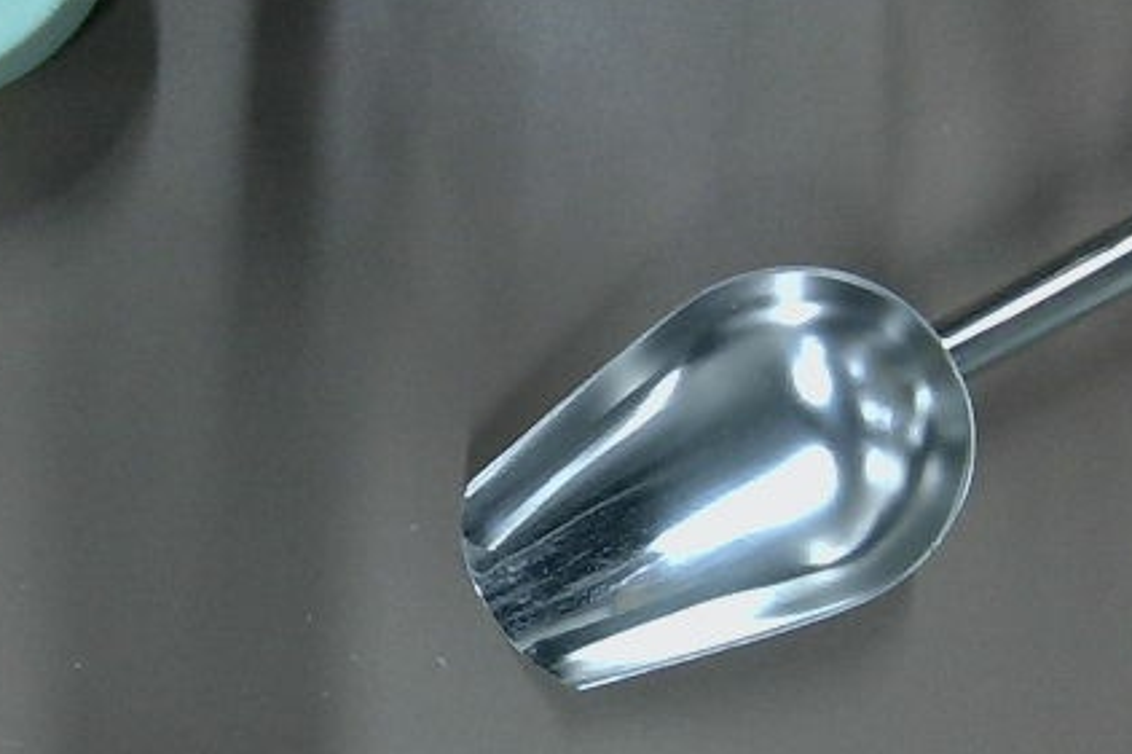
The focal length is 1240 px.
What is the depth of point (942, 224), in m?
0.377
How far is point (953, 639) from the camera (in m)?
0.379
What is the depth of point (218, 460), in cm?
39.0
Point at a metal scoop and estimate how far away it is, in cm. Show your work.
Position in the image: (763, 462)
Edge pixels: (840, 271), (933, 551)
Size in the image = √((933 - 840)² + (551 - 271)²) = 295 px
Actual size ≈ 8.0 cm
Depth = focal length × actual size / size in the image = 1240 × 8.0 / 295 = 33.6 cm
